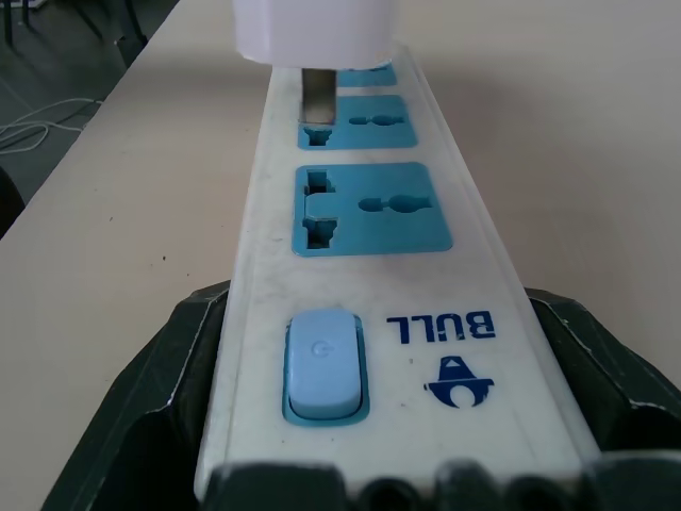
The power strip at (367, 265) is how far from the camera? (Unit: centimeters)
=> 7.7 cm.
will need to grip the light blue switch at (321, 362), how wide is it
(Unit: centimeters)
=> 1.1 cm.
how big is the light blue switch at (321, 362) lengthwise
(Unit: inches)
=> 0.7 in.
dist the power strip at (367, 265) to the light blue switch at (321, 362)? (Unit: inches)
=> 0.8 in.
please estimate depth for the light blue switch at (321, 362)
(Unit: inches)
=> 2.6 in.
